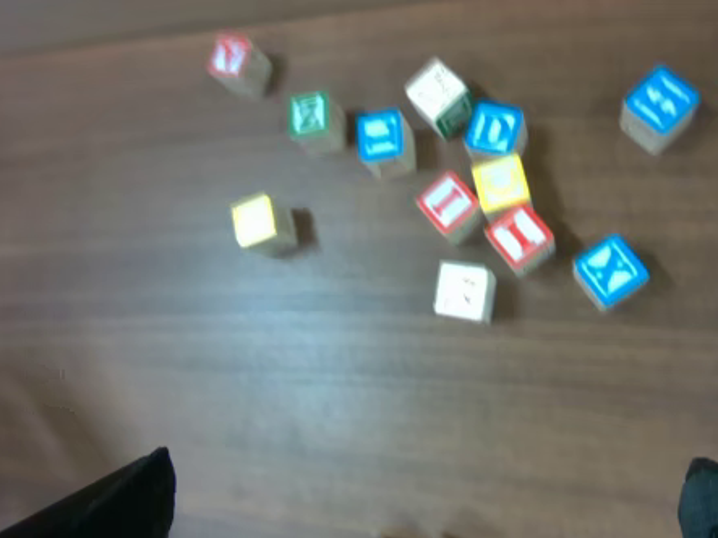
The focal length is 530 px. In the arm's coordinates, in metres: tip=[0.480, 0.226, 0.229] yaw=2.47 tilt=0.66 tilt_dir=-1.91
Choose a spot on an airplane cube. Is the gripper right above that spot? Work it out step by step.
Airplane cube: at (521, 237)
Where the gripper would land: (525, 421)
Error right in the picture ≈ 0.004 m
Error up in the picture ≈ 0.106 m
Picture right, in the arm's axes = (cos(yaw), sin(yaw)) = (cos(2.47), sin(2.47)) = (-0.783, 0.622)
Picture up, in the arm's axes = (-sin(yaw), cos(yaw)) = (-0.622, -0.783)
Move = error right × picture right + error up × picture up = 0.004 × (-0.783, 0.622) + 0.106 × (-0.622, -0.783) = (-0.069, -0.081) m
Goal = tip + move = (0.480, 0.226) + (-0.069, -0.081) = (0.411, 0.145) m
Distance to move = √((-0.069)² + (-0.081)²) = 0.106 m
Lined up (within 0.02 m)? 0.106 ≥ 0.02, so no
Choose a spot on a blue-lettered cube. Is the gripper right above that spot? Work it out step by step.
Blue-lettered cube: at (495, 136)
Where the gripper would land: (525, 421)
Error right in the picture ≈ -0.010 m
Error up in the picture ≈ 0.171 m
Picture right, in the arm's axes = (cos(yaw), sin(yaw)) = (cos(2.47), sin(2.47)) = (-0.783, 0.622)
Picture up, in the arm's axes = (-sin(yaw), cos(yaw)) = (-0.622, -0.783)
Move = error right × picture right + error up × picture up = -0.010 × (-0.783, 0.622) + 0.171 × (-0.622, -0.783) = (-0.099, -0.140) m
Goal = tip + move = (0.480, 0.226) + (-0.099, -0.140) = (0.381, 0.086) m
Distance to move = √((-0.099)² + (-0.140)²) = 0.171 m
Lined up (within 0.02 m)? 0.171 ≥ 0.02, so no
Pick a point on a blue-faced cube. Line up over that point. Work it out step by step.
Blue-faced cube: at (662, 104)
Where the gripper would land: (525, 421)
Error right in the picture ≈ 0.085 m
Error up in the picture ≈ 0.179 m
Picture right, in the arm's axes = (cos(yaw), sin(yaw)) = (cos(2.47), sin(2.47)) = (-0.783, 0.622)
Picture up, in the arm's axes = (-sin(yaw), cos(yaw)) = (-0.622, -0.783)
Move = error right × picture right + error up × picture up = 0.085 × (-0.783, 0.622) + 0.179 × (-0.622, -0.783) = (-0.178, -0.087) m
Goal = tip + move = (0.480, 0.226) + (-0.178, -0.087) = (0.302, 0.139) m
Distance to move = √((-0.178)² + (-0.087)²) = 0.198 m
Already lined up (within 0.02 m)? 0.198 ≥ 0.02, so no
